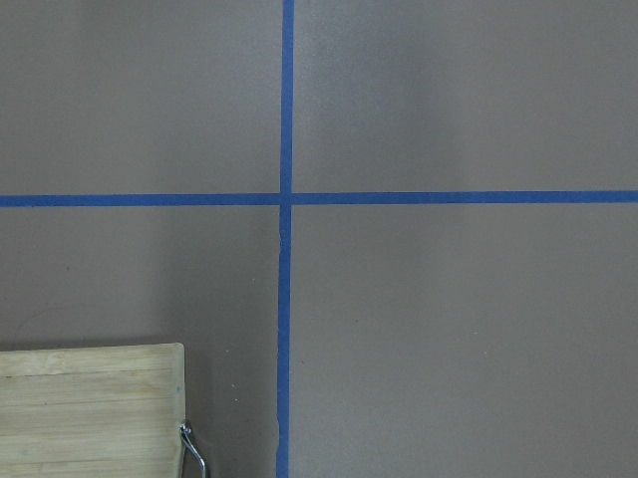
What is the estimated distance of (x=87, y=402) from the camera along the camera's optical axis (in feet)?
1.20

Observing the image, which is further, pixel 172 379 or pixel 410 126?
pixel 410 126

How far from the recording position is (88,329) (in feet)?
1.28

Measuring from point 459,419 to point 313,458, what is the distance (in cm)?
12.3

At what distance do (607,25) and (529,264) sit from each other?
227 mm

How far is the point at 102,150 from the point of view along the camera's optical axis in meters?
0.41

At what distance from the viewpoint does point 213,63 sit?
41.2 cm

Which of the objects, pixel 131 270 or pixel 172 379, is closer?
pixel 172 379

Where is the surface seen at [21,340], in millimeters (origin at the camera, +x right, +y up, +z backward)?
(-253, -87, -389)

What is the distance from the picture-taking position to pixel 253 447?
37.6 centimetres

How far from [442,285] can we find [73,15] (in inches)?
16.18

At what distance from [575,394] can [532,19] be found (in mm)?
326

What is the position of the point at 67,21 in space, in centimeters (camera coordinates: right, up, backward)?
(-23.1, 19.8, -41.9)

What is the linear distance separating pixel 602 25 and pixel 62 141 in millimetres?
491

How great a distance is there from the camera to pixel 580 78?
0.40 m

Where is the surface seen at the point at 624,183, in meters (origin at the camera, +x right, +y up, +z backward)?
(0.261, 0.046, -0.392)

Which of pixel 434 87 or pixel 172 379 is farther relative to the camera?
pixel 434 87

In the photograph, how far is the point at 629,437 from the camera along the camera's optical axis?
37.1cm

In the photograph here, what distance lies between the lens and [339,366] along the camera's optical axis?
0.38 m

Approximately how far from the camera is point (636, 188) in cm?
39.1

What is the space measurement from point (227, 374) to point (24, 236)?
0.21m
